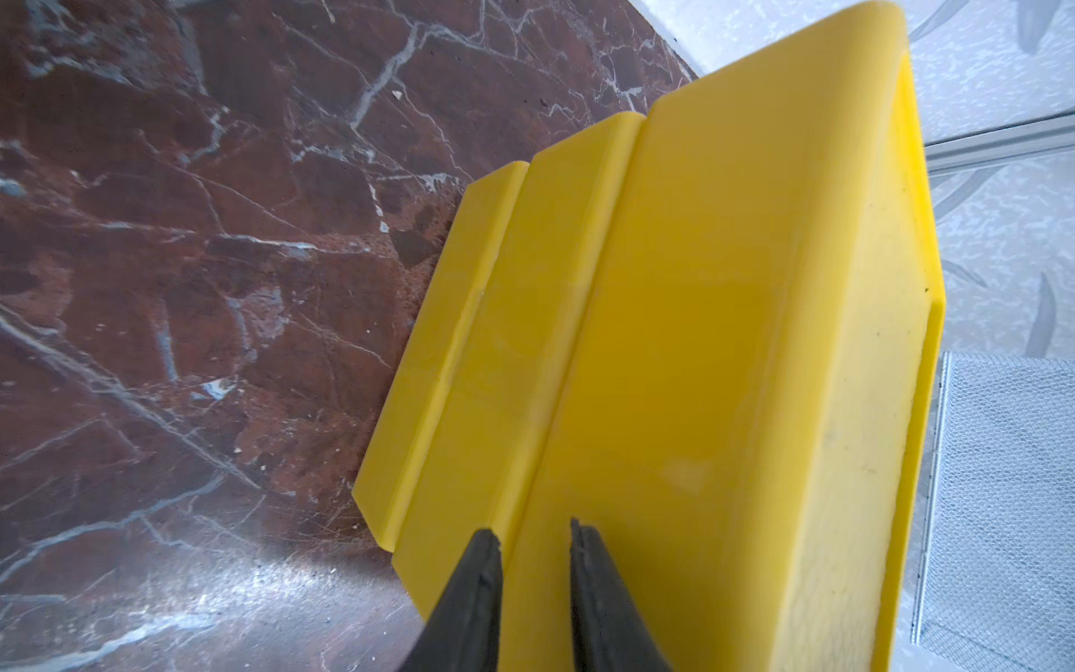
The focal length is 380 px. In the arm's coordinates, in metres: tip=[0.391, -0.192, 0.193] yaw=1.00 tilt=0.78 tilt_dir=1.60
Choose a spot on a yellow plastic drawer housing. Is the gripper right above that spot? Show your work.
Yellow plastic drawer housing: pixel (688, 395)
Where the gripper would land: (351, 408)
Gap right in the image ≈ 0.030 m
Gap up in the image ≈ 0.036 m
Image right, in the arm's axes = (cos(yaw), sin(yaw)) = (cos(1.00), sin(1.00)) = (0.540, 0.841)
Image up, in the arm's axes = (-sin(yaw), cos(yaw)) = (-0.841, 0.540)
Move = gap right * image right + gap up * image up = 0.030 * (0.540, 0.841) + 0.036 * (-0.841, 0.540) = (-0.014, 0.045) m
Goal = tip + move = (0.391, -0.192) + (-0.014, 0.045) = (0.377, -0.147) m
Length of the move = sqrt((-0.014)^2 + 0.045^2) = 0.047 m
Lined up (within 0.02 m)? 0.047 >= 0.02, so no
